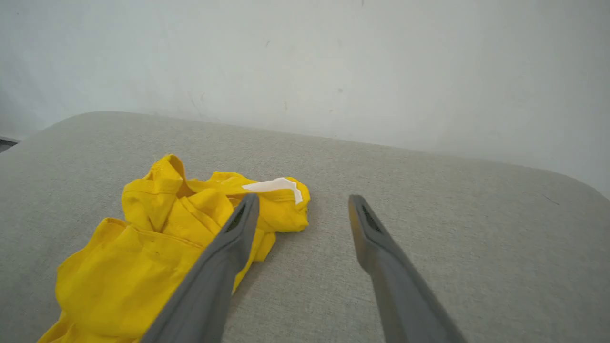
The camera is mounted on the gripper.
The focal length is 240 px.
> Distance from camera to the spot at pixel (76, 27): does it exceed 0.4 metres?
Yes
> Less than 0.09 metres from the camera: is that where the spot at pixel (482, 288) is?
No
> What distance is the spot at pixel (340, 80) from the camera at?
0.477 metres
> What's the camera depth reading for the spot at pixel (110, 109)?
0.756 metres
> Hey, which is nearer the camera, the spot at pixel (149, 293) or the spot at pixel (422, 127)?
The spot at pixel (149, 293)
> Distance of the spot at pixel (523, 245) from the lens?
0.243 metres
